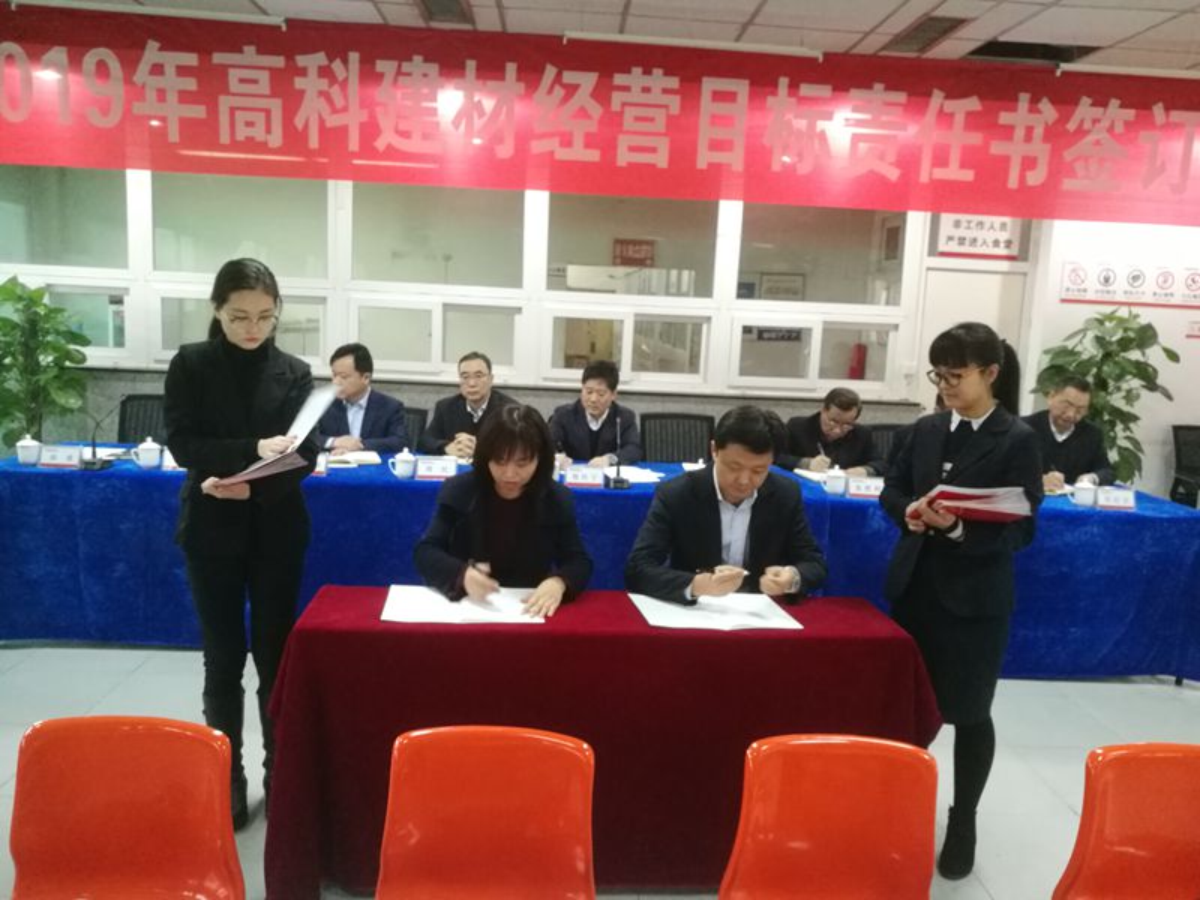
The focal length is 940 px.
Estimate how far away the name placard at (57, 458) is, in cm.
422.5
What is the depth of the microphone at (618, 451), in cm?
416.7
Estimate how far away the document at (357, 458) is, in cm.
451.7
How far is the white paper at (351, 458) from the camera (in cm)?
451.7
